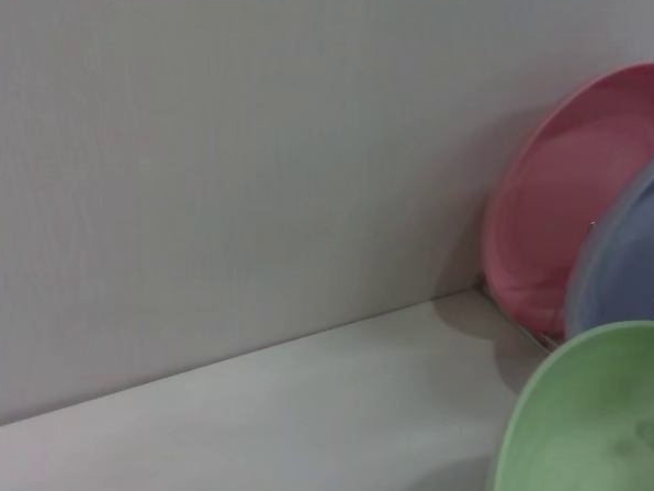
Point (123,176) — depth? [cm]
35.7 centimetres.
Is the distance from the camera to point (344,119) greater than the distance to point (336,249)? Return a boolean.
False
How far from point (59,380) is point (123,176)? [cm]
15.2 centimetres.
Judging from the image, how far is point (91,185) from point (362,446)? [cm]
22.1 centimetres.
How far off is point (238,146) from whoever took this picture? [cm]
37.4 centimetres.
